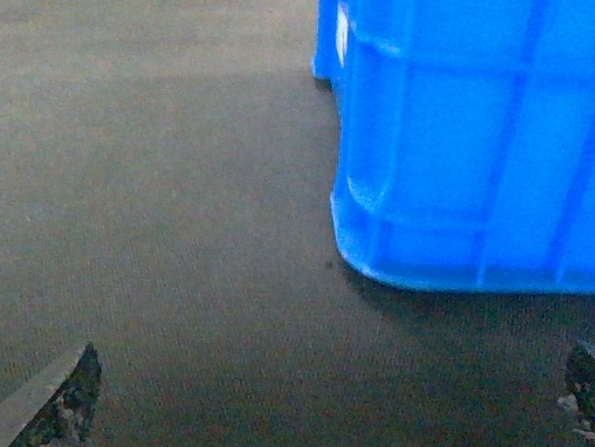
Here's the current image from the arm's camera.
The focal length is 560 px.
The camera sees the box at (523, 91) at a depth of 6.7 inches.
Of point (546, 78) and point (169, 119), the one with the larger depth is point (169, 119).
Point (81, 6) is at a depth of 31.3 inches.
